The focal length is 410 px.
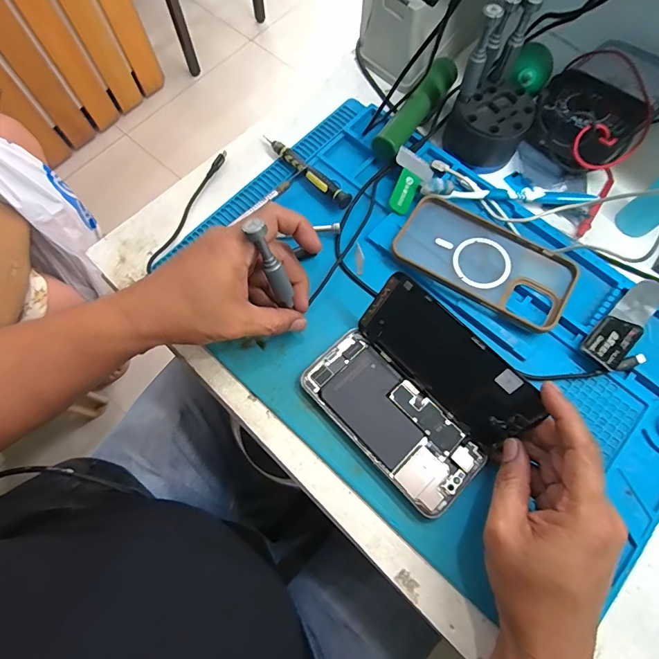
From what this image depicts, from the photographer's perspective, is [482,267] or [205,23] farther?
[205,23]

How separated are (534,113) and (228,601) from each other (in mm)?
536

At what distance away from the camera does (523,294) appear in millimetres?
389

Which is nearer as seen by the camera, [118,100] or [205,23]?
[118,100]

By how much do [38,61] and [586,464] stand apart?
1594 millimetres

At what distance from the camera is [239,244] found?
0.971 feet

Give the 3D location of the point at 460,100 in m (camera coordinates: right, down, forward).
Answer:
(0.131, -0.229, 0.405)

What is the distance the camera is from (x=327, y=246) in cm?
41.1

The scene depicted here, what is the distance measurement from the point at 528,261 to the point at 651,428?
17.9 centimetres

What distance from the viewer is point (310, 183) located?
423 mm

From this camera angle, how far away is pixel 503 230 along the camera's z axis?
40.5cm

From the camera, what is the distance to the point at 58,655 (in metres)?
0.223

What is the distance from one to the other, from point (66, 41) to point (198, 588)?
4.914ft

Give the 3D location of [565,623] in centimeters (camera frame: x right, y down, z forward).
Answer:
(13.8, 17.1, 23.6)

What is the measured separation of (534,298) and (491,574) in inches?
9.49

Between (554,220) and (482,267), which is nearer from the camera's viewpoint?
(482,267)

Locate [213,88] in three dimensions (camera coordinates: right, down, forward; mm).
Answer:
(-413, -858, 1441)

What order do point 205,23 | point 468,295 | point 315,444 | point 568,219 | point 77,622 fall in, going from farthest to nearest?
1. point 205,23
2. point 568,219
3. point 468,295
4. point 315,444
5. point 77,622

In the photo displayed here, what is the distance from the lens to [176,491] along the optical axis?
0.499m

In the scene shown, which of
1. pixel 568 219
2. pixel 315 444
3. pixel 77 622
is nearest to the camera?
pixel 77 622

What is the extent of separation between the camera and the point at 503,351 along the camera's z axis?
37.4 centimetres

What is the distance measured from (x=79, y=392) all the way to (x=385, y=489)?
0.261m

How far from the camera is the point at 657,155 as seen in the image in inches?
18.55
